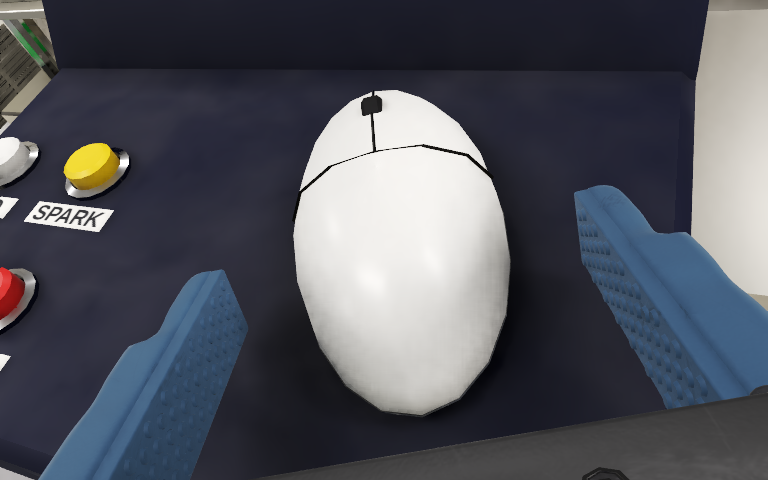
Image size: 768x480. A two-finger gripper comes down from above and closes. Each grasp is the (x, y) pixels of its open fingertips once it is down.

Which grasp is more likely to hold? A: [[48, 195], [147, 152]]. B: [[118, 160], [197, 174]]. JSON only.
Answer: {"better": "A", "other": "finger_hits_object"}

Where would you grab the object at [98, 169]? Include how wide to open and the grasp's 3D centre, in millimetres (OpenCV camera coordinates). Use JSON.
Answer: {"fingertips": [[52, 205], [143, 140]], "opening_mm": 43, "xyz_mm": [-116, -28, 236]}

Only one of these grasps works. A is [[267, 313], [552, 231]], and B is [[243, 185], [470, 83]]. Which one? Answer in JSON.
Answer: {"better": "A", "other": "slips"}

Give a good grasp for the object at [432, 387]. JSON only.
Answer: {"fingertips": [[269, 288], [539, 203]]}

